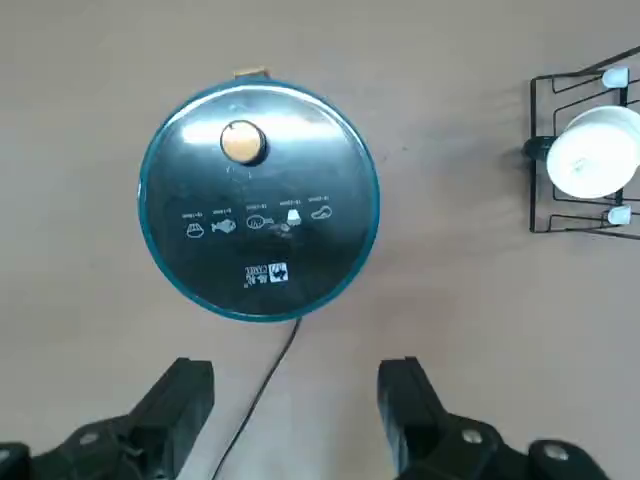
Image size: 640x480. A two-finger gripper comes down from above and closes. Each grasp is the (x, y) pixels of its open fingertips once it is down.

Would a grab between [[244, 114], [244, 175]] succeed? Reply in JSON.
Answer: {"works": true}

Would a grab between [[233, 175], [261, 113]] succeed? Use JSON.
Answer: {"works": true}

